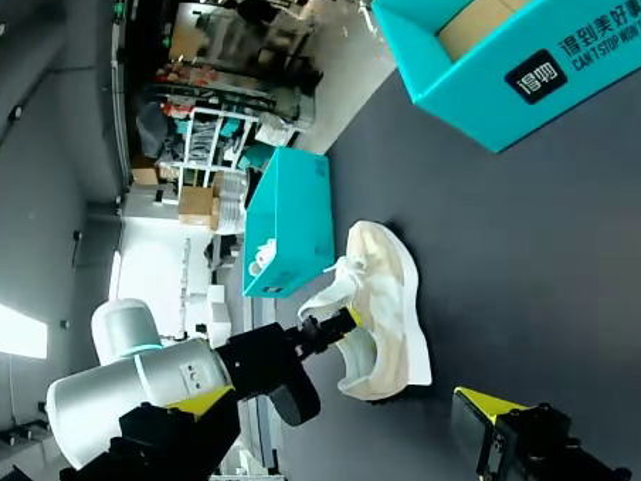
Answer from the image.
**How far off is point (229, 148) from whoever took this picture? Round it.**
Roughly 391 centimetres from the viewpoint.

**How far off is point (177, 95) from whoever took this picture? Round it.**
Roughly 278 centimetres from the viewpoint.

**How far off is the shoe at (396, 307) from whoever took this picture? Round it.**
Roughly 39 centimetres from the viewpoint.

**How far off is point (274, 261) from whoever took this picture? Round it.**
Roughly 64 centimetres from the viewpoint.

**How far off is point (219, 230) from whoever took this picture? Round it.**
Roughly 303 centimetres from the viewpoint.

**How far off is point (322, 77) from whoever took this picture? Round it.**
Roughly 338 centimetres from the viewpoint.

